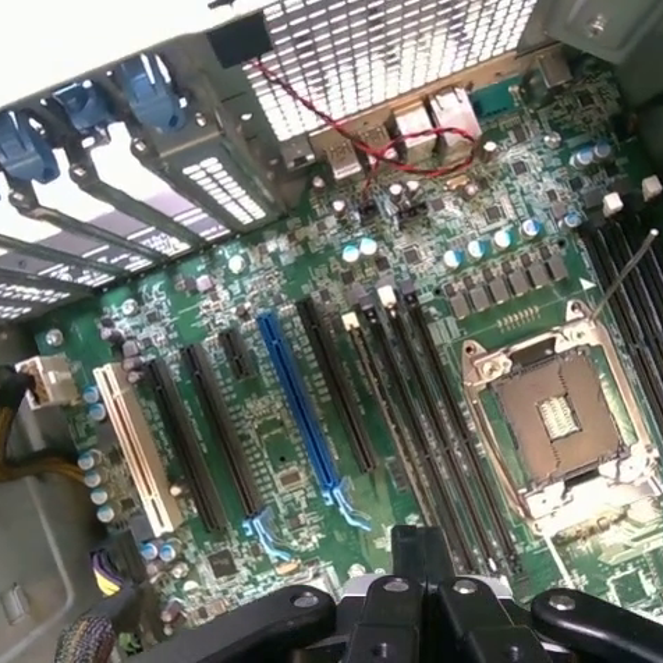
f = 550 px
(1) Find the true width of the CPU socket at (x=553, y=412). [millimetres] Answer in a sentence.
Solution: The CPU socket at (x=553, y=412) is roughly 79 millimetres across.
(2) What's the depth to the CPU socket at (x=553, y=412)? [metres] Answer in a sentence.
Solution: The CPU socket at (x=553, y=412) lies at roughly 0.274 metres from the camera.
